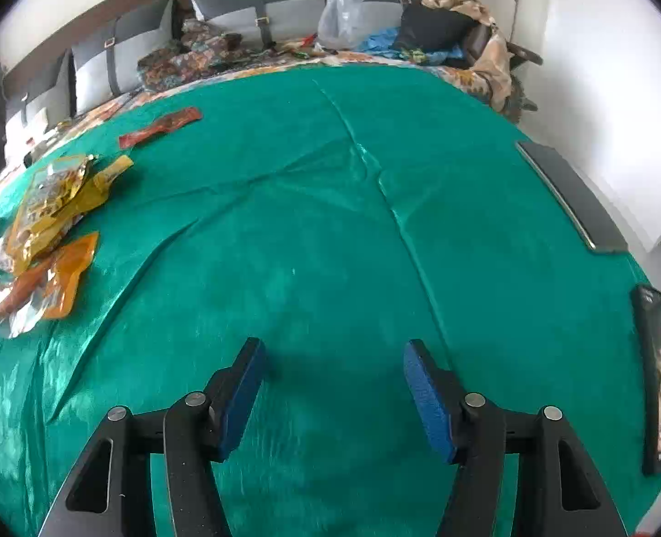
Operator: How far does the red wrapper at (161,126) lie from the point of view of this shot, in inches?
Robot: 11.6
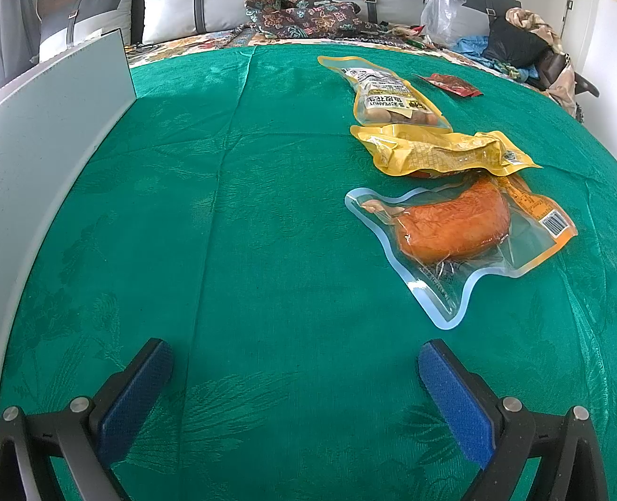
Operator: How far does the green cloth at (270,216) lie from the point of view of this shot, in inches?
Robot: 6.1
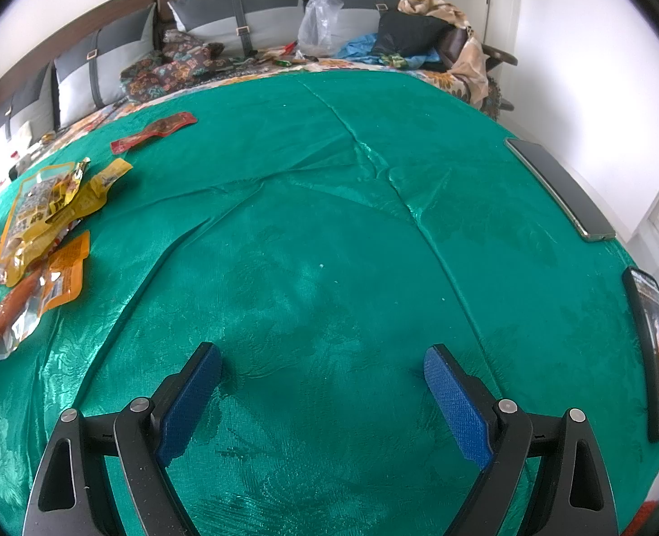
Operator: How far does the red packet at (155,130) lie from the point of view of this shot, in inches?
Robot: 10.3
